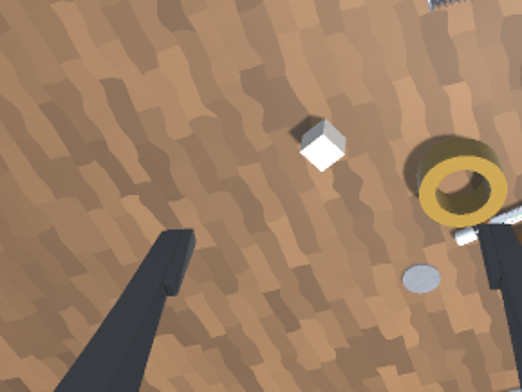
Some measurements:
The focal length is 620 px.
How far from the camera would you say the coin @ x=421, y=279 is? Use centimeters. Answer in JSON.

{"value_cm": 41.0}

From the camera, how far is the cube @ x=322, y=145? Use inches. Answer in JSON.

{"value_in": 13.4}

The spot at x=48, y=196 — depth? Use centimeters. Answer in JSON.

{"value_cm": 41.0}

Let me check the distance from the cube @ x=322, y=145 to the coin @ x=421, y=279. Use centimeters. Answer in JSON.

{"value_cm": 13.2}

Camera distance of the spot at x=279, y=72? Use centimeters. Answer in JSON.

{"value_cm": 33.6}

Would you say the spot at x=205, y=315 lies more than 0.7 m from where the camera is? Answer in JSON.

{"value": false}

